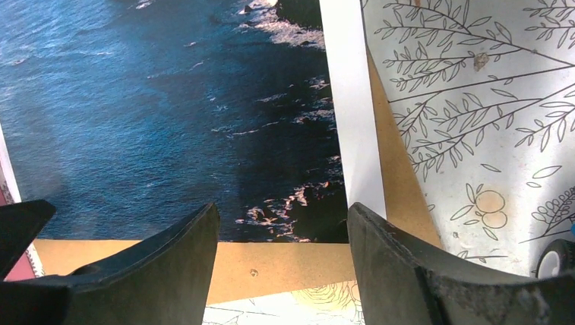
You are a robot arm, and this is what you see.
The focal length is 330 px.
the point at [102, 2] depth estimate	191 millimetres.
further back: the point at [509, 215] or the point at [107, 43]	The point at [107, 43].
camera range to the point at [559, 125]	119 millimetres.
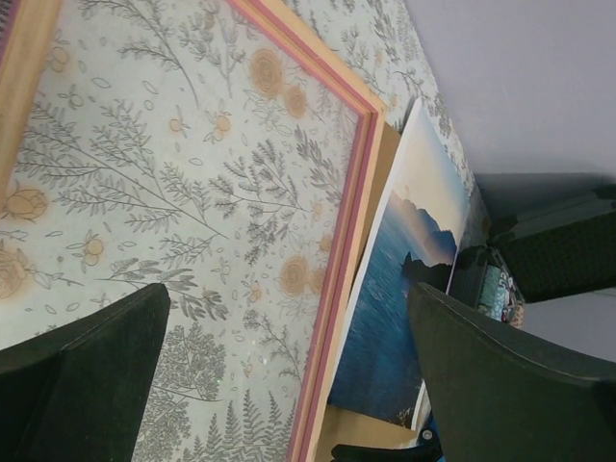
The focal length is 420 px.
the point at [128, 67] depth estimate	253 millimetres.
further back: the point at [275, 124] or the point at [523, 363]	The point at [275, 124].
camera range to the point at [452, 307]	114 millimetres.
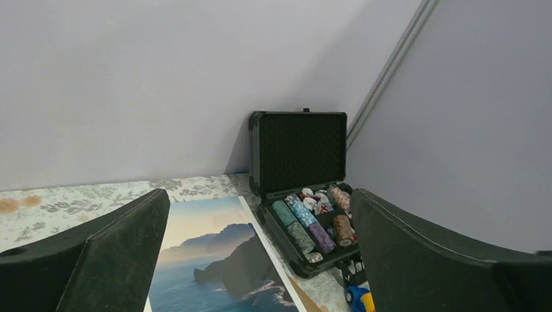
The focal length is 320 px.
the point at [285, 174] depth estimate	827 millimetres.
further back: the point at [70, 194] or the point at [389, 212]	The point at [70, 194].
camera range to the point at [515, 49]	717 millimetres.
